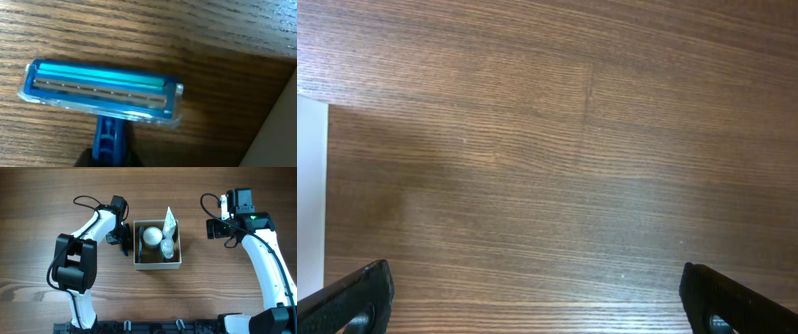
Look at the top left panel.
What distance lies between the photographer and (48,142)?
0.295 feet

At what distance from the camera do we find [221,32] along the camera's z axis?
0.08 metres

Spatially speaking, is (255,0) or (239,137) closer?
(255,0)

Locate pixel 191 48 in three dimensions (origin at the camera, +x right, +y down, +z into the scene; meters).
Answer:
(0.013, -0.011, 0.083)

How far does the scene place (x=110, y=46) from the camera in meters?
0.08

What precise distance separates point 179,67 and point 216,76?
0.01 metres

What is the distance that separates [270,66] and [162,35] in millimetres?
40

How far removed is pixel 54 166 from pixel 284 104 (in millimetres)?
87

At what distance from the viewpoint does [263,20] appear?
8.4 centimetres

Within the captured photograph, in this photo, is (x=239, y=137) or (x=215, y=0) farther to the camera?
(x=239, y=137)

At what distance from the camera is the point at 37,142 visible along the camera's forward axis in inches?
3.50

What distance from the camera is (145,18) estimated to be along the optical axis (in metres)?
0.07

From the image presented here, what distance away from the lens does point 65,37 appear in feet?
0.24

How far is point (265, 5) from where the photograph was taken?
82mm

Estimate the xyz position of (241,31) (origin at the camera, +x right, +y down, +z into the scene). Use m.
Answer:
(0.029, -0.017, 0.084)

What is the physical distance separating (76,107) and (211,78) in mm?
46

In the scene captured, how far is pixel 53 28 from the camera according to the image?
0.07 metres

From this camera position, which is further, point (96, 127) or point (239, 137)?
point (239, 137)

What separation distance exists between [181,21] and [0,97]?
0.06 metres

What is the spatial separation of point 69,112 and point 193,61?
0.149 ft

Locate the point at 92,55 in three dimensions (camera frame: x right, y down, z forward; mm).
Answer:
(-18, -9, 77)
